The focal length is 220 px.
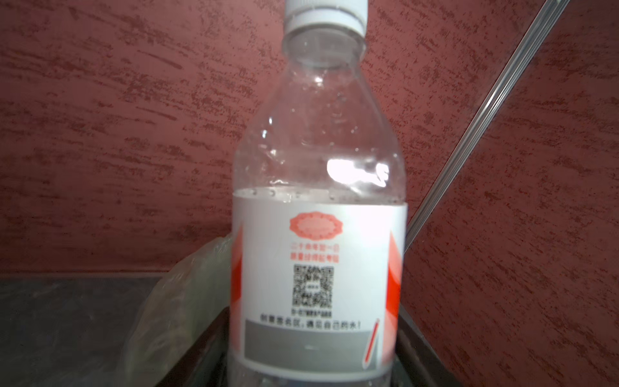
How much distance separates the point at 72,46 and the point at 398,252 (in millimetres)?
513

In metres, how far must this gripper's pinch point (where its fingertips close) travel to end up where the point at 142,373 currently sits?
0.210

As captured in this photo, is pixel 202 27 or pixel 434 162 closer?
pixel 202 27

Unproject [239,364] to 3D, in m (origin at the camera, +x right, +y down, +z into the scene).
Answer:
(-0.020, 0.048, 0.064)

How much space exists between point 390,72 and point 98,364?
2.594ft

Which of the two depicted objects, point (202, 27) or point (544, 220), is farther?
point (544, 220)

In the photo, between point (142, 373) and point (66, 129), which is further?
point (66, 129)

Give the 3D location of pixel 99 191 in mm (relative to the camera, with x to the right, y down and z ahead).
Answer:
(-418, -2, 436)

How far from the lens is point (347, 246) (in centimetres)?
6.1

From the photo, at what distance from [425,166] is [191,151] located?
0.682 m

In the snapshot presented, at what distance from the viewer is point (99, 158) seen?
408 millimetres

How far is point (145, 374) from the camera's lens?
196 mm

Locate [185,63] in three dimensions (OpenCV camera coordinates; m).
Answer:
(-0.212, -0.209, 0.377)

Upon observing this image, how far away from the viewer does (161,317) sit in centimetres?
22.4

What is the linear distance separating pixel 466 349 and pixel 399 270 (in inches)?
33.10

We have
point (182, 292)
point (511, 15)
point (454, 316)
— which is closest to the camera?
point (182, 292)

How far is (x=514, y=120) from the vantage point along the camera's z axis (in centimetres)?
61.7

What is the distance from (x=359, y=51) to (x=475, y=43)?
68.1 centimetres

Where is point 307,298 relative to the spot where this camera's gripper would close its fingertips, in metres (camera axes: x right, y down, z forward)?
(0.000, -0.023, -0.036)

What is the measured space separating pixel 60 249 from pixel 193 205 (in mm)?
284

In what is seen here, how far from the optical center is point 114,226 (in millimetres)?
480

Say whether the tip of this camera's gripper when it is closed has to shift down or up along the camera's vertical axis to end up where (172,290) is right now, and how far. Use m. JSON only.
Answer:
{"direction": "down", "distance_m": 0.055}

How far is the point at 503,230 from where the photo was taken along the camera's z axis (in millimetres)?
607

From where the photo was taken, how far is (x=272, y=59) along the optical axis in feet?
1.359

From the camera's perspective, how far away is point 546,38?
57.8 cm

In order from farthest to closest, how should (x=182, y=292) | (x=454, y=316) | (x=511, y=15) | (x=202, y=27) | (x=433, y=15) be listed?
(x=454, y=316) → (x=511, y=15) → (x=433, y=15) → (x=202, y=27) → (x=182, y=292)

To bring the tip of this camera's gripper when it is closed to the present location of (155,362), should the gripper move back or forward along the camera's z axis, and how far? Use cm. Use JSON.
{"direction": "forward", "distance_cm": 10.3}
